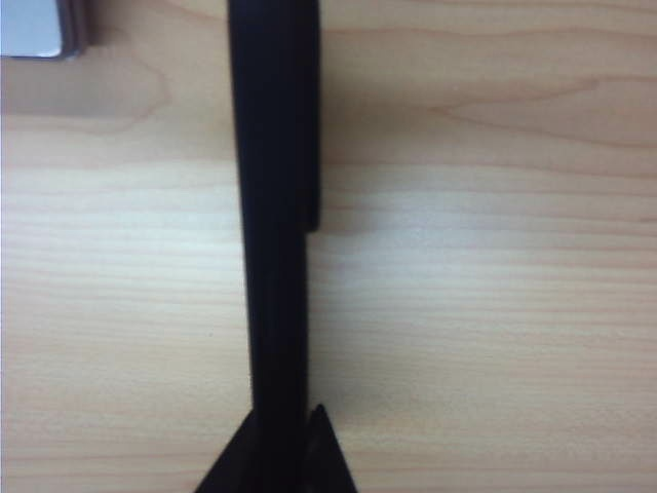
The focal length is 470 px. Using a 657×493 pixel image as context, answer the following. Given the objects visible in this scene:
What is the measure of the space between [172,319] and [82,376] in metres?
0.05

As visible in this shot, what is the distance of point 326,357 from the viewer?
0.18 m

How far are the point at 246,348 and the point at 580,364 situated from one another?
128 mm

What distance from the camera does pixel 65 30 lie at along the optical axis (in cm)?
12.1

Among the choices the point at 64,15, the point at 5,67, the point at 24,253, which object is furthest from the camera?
the point at 24,253

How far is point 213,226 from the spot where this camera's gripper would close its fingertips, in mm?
84

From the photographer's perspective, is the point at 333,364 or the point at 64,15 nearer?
the point at 64,15

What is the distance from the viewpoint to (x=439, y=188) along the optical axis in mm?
155

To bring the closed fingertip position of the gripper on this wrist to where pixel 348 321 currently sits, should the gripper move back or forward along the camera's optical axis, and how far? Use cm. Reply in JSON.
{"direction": "forward", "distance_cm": 7.8}

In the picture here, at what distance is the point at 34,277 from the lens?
0.548 ft

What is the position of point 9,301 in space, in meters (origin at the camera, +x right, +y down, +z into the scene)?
(-0.118, 0.021, 0.170)

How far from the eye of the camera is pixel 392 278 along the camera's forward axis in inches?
6.58

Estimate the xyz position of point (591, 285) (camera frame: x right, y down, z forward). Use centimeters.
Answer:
(9.2, 1.4, 16.8)

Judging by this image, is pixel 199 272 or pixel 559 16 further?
pixel 199 272

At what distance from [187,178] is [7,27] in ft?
0.20

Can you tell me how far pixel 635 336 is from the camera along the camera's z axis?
17.6 cm

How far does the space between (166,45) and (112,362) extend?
117 millimetres

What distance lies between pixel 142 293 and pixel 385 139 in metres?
0.10

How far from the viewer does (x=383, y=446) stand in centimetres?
19.5

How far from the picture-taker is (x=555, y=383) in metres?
0.18

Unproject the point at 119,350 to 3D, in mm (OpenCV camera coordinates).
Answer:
(-81, 40, 178)

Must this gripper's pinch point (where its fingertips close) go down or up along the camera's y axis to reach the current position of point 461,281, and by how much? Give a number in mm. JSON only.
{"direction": "up", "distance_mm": 24}

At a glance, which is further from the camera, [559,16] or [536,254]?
[536,254]

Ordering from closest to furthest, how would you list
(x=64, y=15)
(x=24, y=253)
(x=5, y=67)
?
(x=64, y=15) → (x=5, y=67) → (x=24, y=253)

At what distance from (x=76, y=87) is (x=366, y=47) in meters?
0.09

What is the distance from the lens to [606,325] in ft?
0.57

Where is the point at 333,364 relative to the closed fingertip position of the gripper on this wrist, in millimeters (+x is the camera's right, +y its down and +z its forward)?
(8, 9, 84)
